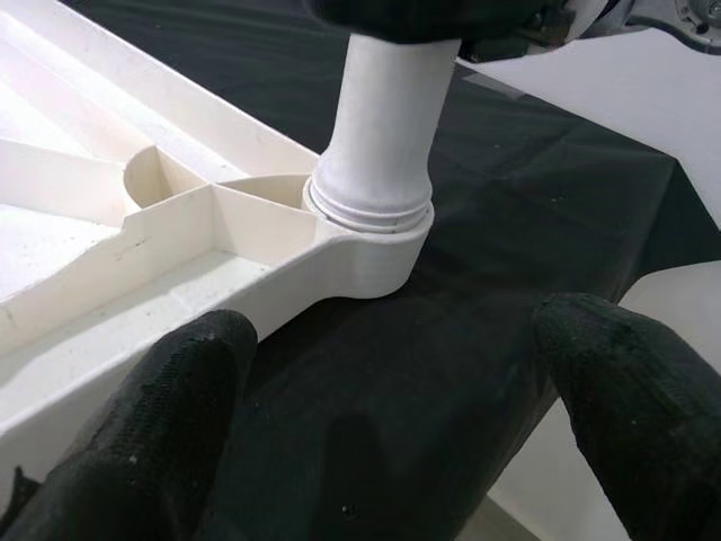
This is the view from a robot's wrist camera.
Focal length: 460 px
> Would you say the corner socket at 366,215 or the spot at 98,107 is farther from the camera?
The spot at 98,107 is more distant.
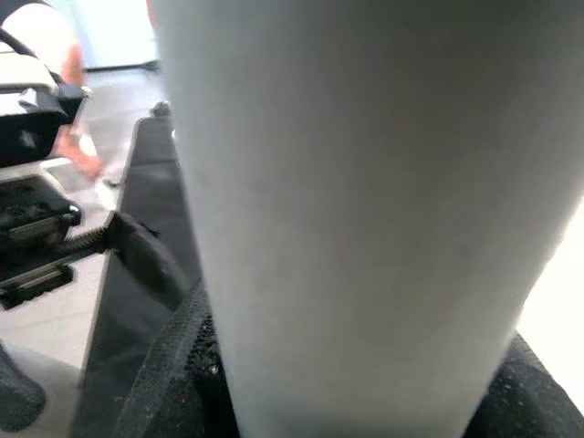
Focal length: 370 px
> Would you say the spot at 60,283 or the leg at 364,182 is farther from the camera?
The spot at 60,283 is more distant.
